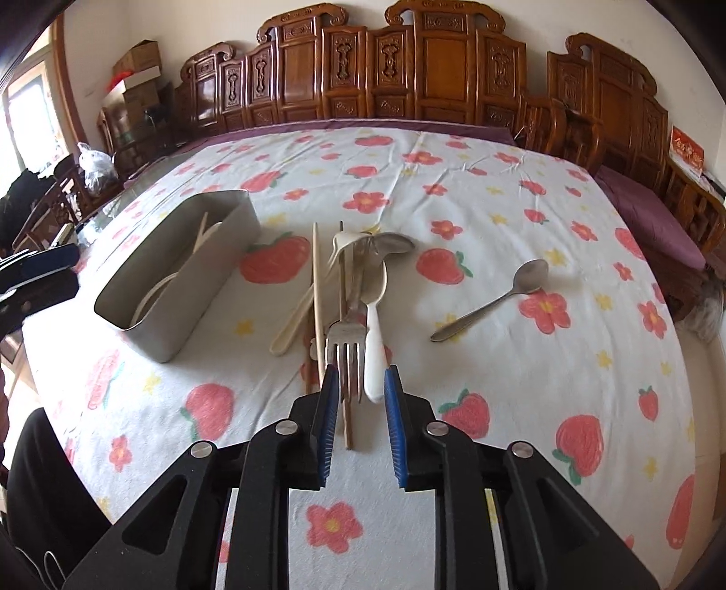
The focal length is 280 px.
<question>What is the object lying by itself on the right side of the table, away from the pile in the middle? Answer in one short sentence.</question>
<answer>It is a metal spoon.</answer>
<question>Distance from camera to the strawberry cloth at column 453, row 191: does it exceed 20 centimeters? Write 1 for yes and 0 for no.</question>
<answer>1</answer>
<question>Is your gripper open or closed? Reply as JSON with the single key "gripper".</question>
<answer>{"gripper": "open"}</answer>
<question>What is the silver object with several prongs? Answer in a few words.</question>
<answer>A metal fork.</answer>
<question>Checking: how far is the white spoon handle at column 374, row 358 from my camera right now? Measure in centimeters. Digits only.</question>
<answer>16.5</answer>
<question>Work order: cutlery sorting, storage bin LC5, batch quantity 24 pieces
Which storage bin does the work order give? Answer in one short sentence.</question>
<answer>The storage bin is LC5.</answer>
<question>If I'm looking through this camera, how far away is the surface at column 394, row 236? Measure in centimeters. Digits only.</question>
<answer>28.0</answer>
